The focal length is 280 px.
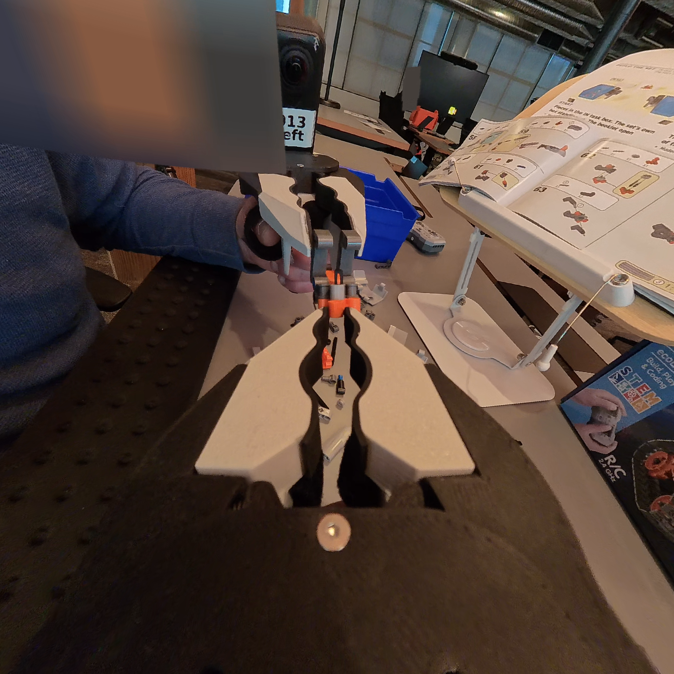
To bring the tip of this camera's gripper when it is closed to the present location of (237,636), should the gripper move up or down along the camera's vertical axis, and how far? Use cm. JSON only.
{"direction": "down", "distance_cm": 5.6}

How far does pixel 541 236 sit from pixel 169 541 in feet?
1.143

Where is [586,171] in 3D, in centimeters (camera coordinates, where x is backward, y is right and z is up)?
(-29.2, 25.7, 17.1)

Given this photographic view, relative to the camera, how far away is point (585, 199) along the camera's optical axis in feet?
0.916

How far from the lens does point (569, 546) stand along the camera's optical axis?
0.052m

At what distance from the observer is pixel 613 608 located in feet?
0.715

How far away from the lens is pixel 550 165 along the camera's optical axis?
0.311m

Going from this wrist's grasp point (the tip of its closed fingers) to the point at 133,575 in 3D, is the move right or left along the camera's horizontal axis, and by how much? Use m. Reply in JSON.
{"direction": "left", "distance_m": 0.032}

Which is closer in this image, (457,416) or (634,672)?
(634,672)

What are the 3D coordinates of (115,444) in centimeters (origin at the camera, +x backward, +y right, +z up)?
(-19.8, -15.5, -7.6)

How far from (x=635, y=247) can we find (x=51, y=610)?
0.463 metres

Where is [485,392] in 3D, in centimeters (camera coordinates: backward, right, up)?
(-35.3, 18.6, -6.9)

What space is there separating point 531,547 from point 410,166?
1678 mm

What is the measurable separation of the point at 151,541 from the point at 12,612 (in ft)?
0.580

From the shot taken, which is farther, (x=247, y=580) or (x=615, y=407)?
(x=615, y=407)

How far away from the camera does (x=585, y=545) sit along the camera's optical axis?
0.813ft

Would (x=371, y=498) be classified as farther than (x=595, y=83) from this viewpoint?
No

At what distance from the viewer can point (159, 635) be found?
3.9 centimetres

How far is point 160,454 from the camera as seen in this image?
66 mm

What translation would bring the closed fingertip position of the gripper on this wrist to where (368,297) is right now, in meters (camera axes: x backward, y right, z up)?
(-0.288, 0.048, 0.046)

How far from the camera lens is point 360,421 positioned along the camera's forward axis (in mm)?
75

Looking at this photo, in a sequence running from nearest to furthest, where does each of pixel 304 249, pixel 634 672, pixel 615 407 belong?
pixel 634 672
pixel 304 249
pixel 615 407

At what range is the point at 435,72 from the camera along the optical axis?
4.676 meters

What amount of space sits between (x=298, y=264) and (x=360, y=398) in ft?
0.652

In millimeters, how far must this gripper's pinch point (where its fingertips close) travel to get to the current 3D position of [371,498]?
168

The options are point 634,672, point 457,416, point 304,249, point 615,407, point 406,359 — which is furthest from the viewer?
point 615,407

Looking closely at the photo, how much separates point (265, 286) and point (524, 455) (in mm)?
383
